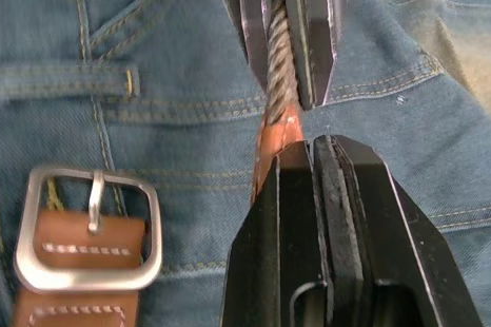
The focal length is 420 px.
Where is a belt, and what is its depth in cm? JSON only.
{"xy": [82, 275], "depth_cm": 12.0}
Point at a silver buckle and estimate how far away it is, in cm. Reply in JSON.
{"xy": [38, 276], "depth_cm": 11.2}
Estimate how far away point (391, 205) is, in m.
0.07
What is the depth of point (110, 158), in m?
0.16
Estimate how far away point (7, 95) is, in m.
0.14
